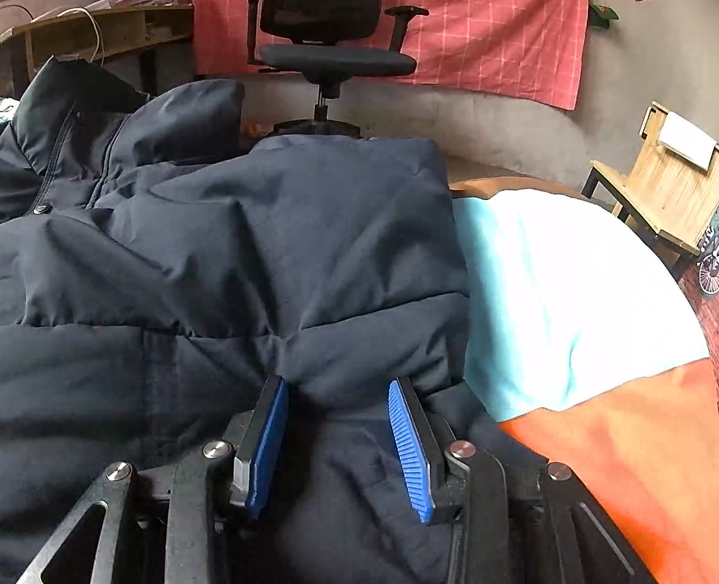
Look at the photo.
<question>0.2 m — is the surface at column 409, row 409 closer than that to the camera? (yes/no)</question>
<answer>Yes.</answer>
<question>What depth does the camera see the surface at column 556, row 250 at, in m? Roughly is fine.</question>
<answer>Roughly 0.21 m.</answer>
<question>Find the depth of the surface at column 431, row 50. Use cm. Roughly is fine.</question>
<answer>Roughly 117 cm.</answer>
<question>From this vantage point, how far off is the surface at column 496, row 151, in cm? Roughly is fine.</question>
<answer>Roughly 155 cm.</answer>
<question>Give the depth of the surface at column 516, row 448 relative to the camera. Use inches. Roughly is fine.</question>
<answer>Roughly 4 in.</answer>
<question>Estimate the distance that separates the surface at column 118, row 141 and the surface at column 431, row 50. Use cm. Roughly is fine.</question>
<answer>Roughly 146 cm.</answer>
